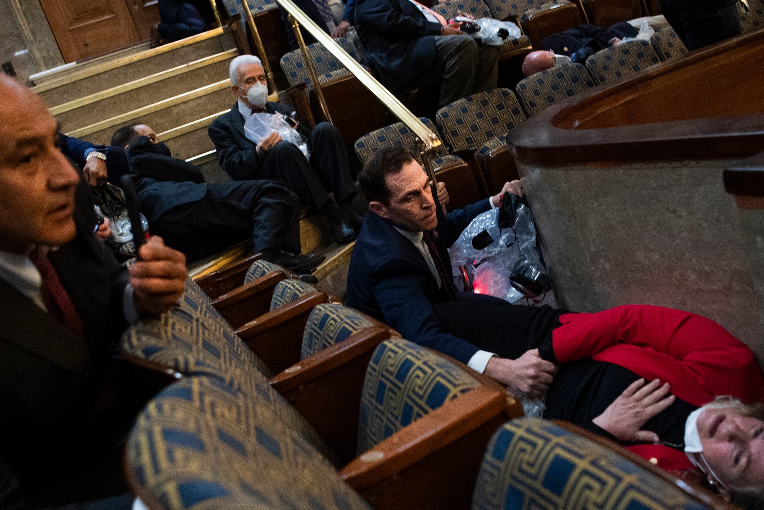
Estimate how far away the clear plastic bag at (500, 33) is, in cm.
393.9
